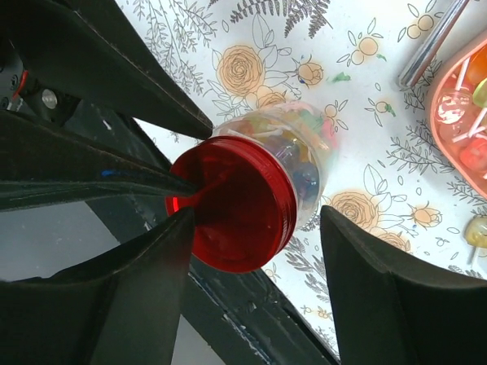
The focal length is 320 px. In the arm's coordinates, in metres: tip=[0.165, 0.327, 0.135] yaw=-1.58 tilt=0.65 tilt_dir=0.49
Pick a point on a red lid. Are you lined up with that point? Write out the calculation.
Red lid: at (245, 204)
Where the gripper would land if it went straight down: (257, 214)
Offset right in the picture ~ -0.001 m
Offset up in the picture ~ 0.009 m
Picture right, in the arm's axes = (cos(yaw), sin(yaw)) = (cos(-1.58), sin(-1.58)) = (-0.009, -1.000)
Picture up, in the arm's axes = (-sin(yaw), cos(yaw)) = (1.000, -0.009)
Move = offset right * picture right + offset up * picture up = -0.001 * (-0.009, -1.000) + 0.009 * (1.000, -0.009) = (0.009, 0.001) m
New position = tip + move = (0.165, 0.327) + (0.009, 0.001) = (0.174, 0.328) m
Length of the move = sqrt(0.009**2 + 0.001**2) = 0.009 m
Lined up (within 0.02 m)? 0.009 < 0.02, so yes
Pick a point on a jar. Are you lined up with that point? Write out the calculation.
Jar: at (259, 173)
Where the gripper would land if it went straight down: (257, 214)
Offset right in the picture ~ 0.005 m
Offset up in the picture ~ 0.024 m
Picture right, in the arm's axes = (cos(yaw), sin(yaw)) = (cos(-1.58), sin(-1.58)) = (-0.009, -1.000)
Picture up, in the arm's axes = (-sin(yaw), cos(yaw)) = (1.000, -0.009)
Move = offset right * picture right + offset up * picture up = 0.005 * (-0.009, -1.000) + 0.024 * (1.000, -0.009) = (0.024, -0.005) m
New position = tip + move = (0.165, 0.327) + (0.024, -0.005) = (0.189, 0.322) m
Length of the move = sqrt(0.024**2 + (-0.005)**2) = 0.025 m
Lined up (within 0.02 m)? 0.025 >= 0.02, so no
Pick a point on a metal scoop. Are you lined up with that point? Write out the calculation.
Metal scoop: at (415, 68)
Where the gripper would land if it went straight down: (257, 214)
Offset right in the picture ~ 0.067 m
Offset up in the picture ~ 0.067 m
Picture right, in the arm's axes = (cos(yaw), sin(yaw)) = (cos(-1.58), sin(-1.58)) = (-0.009, -1.000)
Picture up, in the arm's axes = (-sin(yaw), cos(yaw)) = (1.000, -0.009)
Move = offset right * picture right + offset up * picture up = 0.067 * (-0.009, -1.000) + 0.067 * (1.000, -0.009) = (0.066, -0.068) m
New position = tip + move = (0.165, 0.327) + (0.066, -0.068) = (0.231, 0.259) m
Length of the move = sqrt(0.066**2 + (-0.068)**2) = 0.095 m
Lined up (within 0.02 m)? 0.095 >= 0.02, so no
